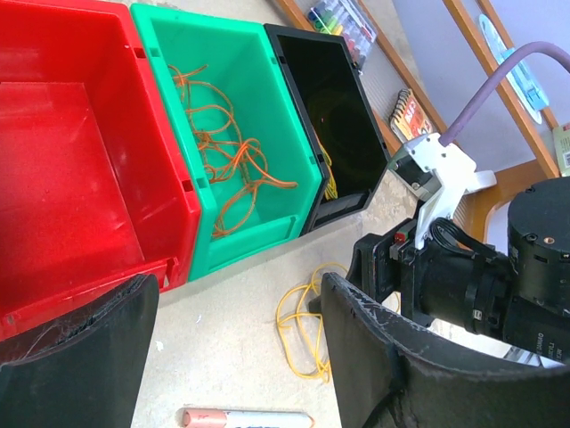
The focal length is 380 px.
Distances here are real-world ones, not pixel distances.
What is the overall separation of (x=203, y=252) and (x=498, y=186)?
589mm

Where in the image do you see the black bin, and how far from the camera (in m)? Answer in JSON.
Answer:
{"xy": [324, 116], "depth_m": 0.433}

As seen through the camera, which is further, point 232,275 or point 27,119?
point 232,275

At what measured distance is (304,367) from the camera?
1.154 ft

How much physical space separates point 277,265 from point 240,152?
4.87 inches

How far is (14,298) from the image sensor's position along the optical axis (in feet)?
0.70

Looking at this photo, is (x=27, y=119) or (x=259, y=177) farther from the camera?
(x=259, y=177)

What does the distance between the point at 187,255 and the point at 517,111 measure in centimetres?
43.9

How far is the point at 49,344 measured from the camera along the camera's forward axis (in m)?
0.07

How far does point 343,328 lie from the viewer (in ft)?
0.37

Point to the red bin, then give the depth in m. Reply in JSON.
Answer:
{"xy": [44, 178], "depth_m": 0.244}

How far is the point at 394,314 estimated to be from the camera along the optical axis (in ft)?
0.34

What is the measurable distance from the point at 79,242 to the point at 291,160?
6.81 inches

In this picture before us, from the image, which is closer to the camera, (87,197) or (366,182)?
(87,197)

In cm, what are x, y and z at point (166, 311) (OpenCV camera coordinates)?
(-8.8, 7.3, 27.8)

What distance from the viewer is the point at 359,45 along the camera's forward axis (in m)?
0.53

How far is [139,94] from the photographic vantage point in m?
0.23

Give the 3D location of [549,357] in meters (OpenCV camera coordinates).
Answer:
(0.159, 0.086, 0.239)

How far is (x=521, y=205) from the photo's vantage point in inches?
8.38
